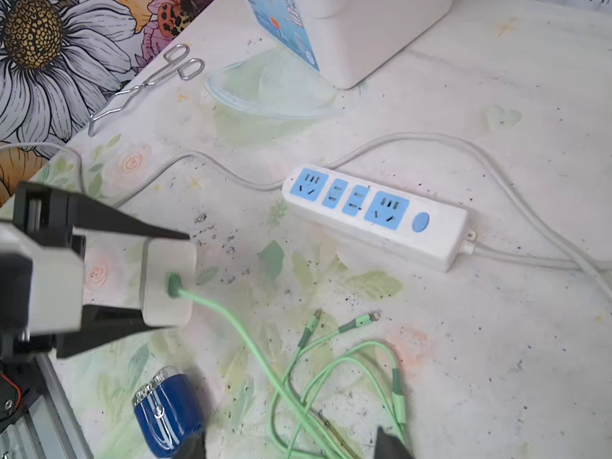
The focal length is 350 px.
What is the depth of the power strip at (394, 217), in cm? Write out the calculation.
Actual size ≈ 19.2 cm
Edge pixels: (287, 177), (462, 243)
Size in pixels = √((462 − 287)² + (243 − 177)²) = 187 px
Depth = focal length × actual size ÷ size in pixels = 350 × 19.2 ÷ 187 = 35.9 cm
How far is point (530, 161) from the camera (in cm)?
35.0
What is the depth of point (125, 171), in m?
0.547
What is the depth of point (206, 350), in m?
0.372
